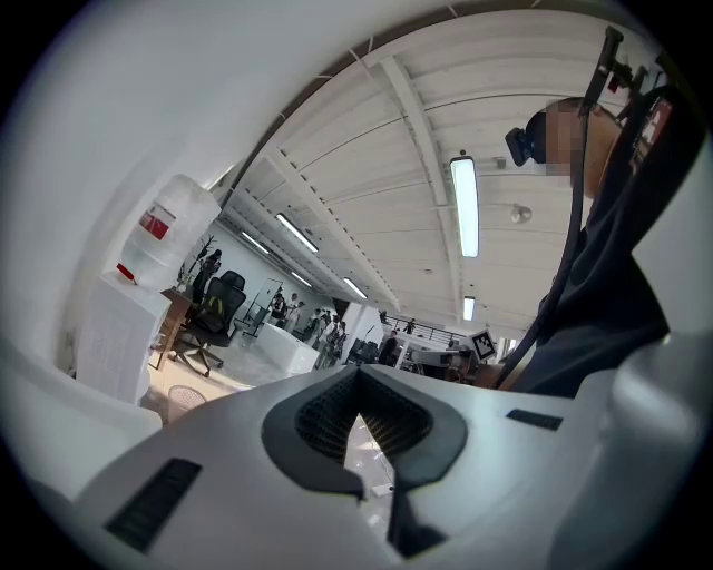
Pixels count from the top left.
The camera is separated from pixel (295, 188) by 235.9 cm.
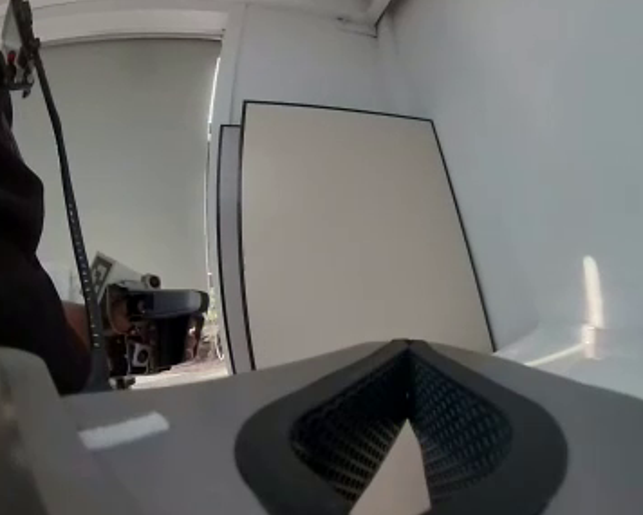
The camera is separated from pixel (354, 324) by 95.1 cm.
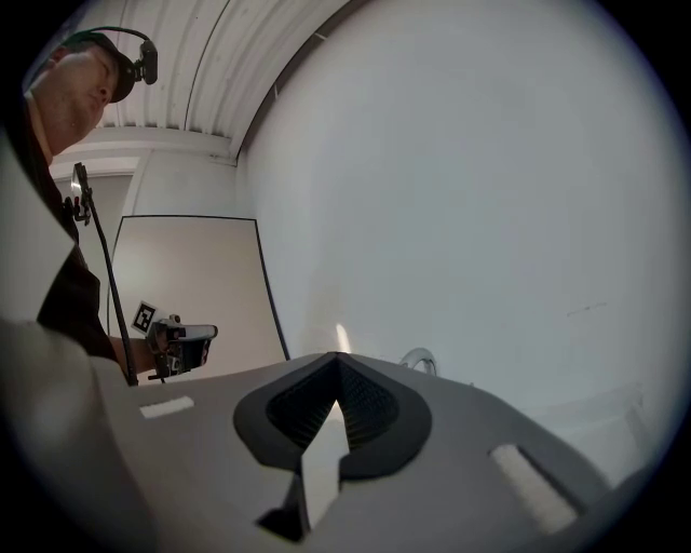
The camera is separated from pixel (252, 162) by 117.6 cm.
